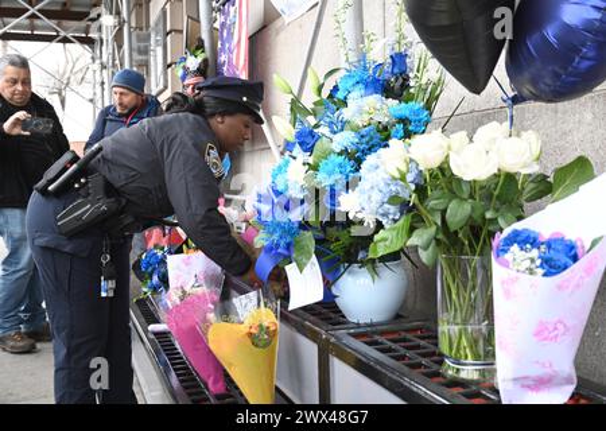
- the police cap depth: 3.25 m
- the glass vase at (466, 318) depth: 2.18 m
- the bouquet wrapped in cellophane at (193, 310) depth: 2.74 m
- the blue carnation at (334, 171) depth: 2.41 m
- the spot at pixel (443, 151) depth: 2.08 m
